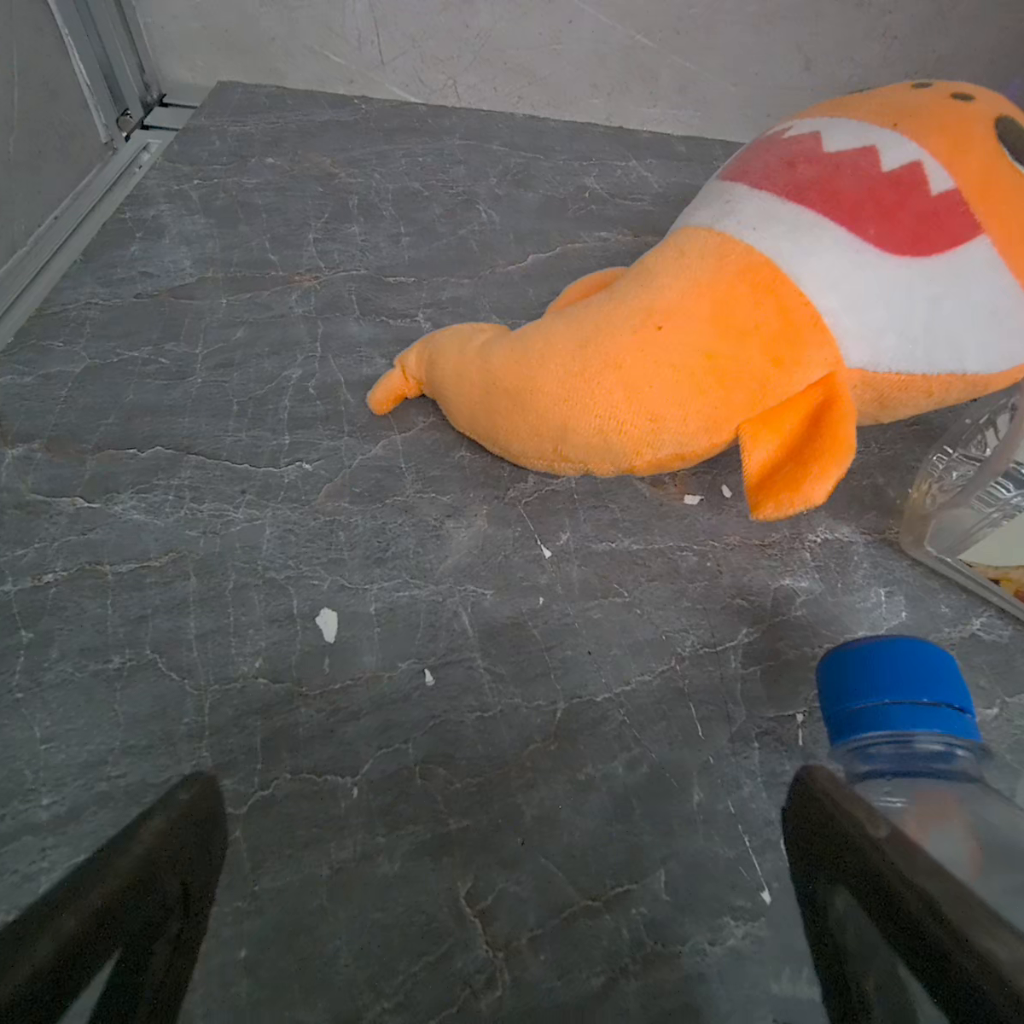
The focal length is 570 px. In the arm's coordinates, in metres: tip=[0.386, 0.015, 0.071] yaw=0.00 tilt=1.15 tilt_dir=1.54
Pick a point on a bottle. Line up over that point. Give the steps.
Bottle: pixel (896, 701)
Where the gripper would land: (488, 871)
Offset right in the image: about 0.088 m
Offset up in the image: about 0.024 m
Image right, in the arm's axes = (cos(yaw), sin(yaw)) = (cos(0.00), sin(0.00)) = (1.000, 0.000)
Image up, in the arm's axes = (-sin(yaw), cos(yaw)) = (0.000, 1.000)
Move = offset right * image right + offset up * image up = 0.088 * (1.000, 0.000) + 0.024 * (0.000, 1.000) = (0.088, 0.024) m
New position = tip + move = (0.386, 0.015) + (0.088, 0.024) = (0.474, 0.039) m
Distance to move = sqrt(0.088^2 + 0.024^2) = 0.091 m
Lined up already (within 0.02 m)? 0.091 >= 0.02, so no
